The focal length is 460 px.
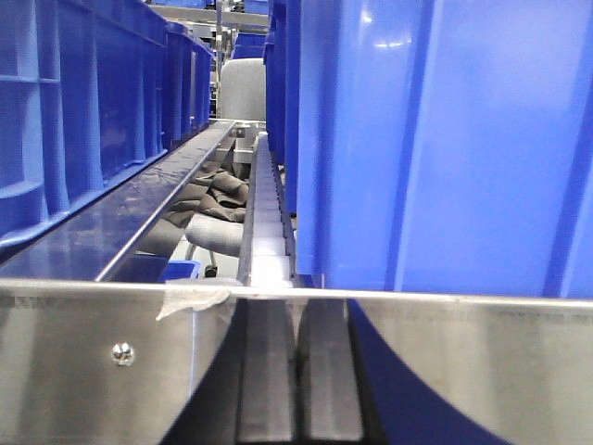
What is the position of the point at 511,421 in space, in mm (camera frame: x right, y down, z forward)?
(90, 90, 194)

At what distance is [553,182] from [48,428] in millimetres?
228

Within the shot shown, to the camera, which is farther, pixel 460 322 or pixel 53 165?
pixel 53 165

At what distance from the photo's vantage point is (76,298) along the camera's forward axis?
18.4cm

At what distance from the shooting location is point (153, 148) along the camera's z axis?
515mm

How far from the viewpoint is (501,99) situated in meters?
0.18

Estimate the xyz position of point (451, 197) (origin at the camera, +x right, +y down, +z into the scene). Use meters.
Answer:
(0.065, -0.004, 0.194)

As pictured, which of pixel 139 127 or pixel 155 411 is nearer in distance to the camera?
pixel 155 411

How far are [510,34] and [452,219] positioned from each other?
75 mm

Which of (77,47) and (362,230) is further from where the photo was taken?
(77,47)

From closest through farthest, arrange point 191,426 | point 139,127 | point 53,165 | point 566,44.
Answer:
point 191,426 → point 566,44 → point 53,165 → point 139,127

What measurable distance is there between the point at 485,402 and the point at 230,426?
0.16m

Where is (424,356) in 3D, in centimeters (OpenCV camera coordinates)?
(5.3, 6.2, 19.1)

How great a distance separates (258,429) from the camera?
0.228ft

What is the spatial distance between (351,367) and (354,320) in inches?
0.54

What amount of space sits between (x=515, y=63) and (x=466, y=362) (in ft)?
0.40

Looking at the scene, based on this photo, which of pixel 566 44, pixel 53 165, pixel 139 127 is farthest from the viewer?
pixel 139 127

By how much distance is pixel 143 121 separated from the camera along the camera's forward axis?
46.4 cm

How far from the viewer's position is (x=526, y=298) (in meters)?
0.20

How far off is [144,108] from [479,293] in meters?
0.38

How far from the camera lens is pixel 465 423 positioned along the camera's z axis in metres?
0.07

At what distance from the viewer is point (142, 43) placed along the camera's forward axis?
0.44 meters

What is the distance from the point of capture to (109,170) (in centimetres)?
37.7
